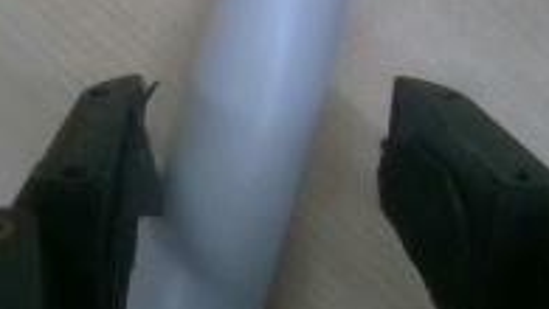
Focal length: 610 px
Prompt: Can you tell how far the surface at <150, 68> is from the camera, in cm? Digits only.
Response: 12.5

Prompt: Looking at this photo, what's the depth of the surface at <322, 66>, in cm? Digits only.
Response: 11.9

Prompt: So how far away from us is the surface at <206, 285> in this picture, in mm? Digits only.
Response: 103

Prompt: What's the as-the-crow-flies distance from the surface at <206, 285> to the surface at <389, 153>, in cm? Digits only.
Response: 3.7

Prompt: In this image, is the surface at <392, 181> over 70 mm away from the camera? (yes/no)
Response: Yes.

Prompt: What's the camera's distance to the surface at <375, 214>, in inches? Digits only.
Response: 5.3

